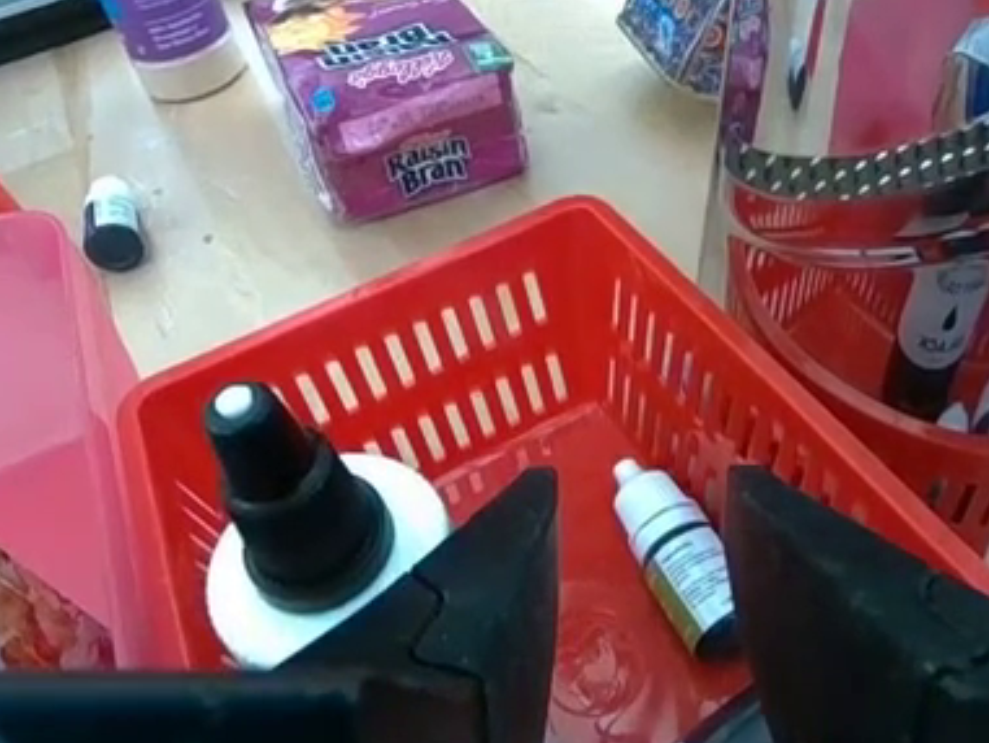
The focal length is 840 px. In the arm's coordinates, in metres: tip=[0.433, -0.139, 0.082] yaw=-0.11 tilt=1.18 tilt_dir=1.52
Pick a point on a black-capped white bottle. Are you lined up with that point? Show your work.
Black-capped white bottle: pixel (299, 520)
Going straight down, the gripper lands at: (666, 736)
Gap right in the picture ≈ -0.032 m
Gap up in the picture ≈ -0.019 m, ignoring height (the point only appears above the landing spot because of the viewpoint)
Picture right, in the arm's axes = (cos(yaw), sin(yaw)) = (cos(-0.11), sin(-0.11)) = (0.994, -0.110)
Picture up, in the arm's axes = (-sin(yaw), cos(yaw)) = (0.110, 0.994)
Move = gap right × picture right + gap up × picture up = -0.032 × (0.994, -0.110) + (-0.019) × (0.110, 0.994) = (-0.034, -0.015) m
Target = tip + move = (0.433, -0.139) + (-0.034, -0.015) = (0.399, -0.154) m
Distance to move = √((-0.034)² + (-0.015)²) = 0.037 m
Lined up (within 0.02 m)? 0.037 ≥ 0.02, so no
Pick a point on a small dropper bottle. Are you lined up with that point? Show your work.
Small dropper bottle: pixel (671, 552)
Going straight down, the gripper lands at: (666, 736)
Gap right in the picture ≈ 0.005 m
Gap up in the picture ≈ 0.029 m
Picture right, in the arm's axes = (cos(yaw), sin(yaw)) = (cos(-0.11), sin(-0.11)) = (0.994, -0.110)
Picture up, in the arm's axes = (-sin(yaw), cos(yaw)) = (0.110, 0.994)
Move = gap right × picture right + gap up × picture up = 0.005 × (0.994, -0.110) + 0.029 × (0.110, 0.994) = (0.008, 0.028) m
Target = tip + move = (0.433, -0.139) + (0.008, 0.028) = (0.441, -0.111) m
Distance to move = √(0.008² + 0.028²) = 0.029 m
Lined up (within 0.02 m)? 0.029 ≥ 0.02, so no
